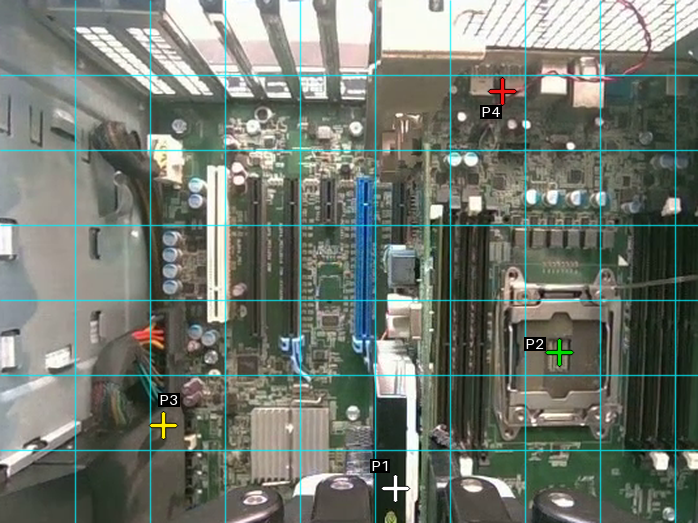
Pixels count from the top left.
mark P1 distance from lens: 117 mm
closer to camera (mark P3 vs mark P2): mark P3
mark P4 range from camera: 281 mm
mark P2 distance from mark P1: 212 mm
